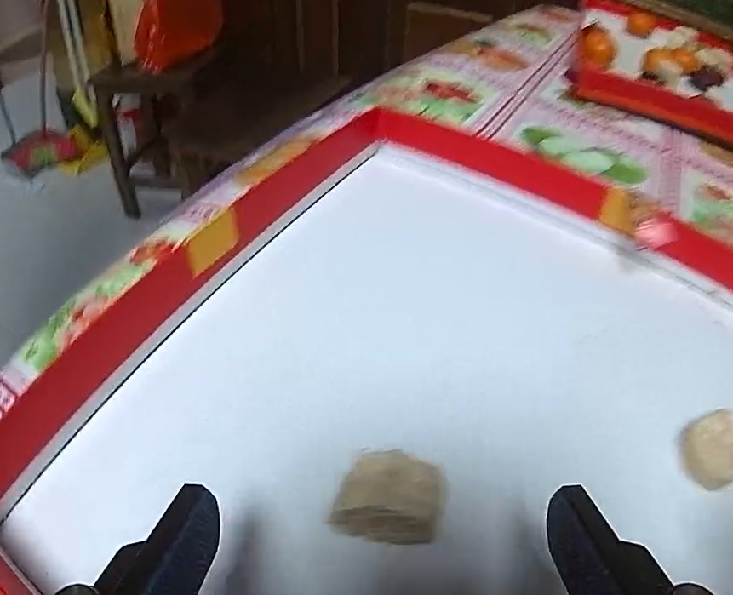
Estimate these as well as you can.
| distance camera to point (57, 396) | 14.4 cm |
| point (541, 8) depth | 60.1 cm |
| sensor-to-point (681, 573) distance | 12.5 cm |
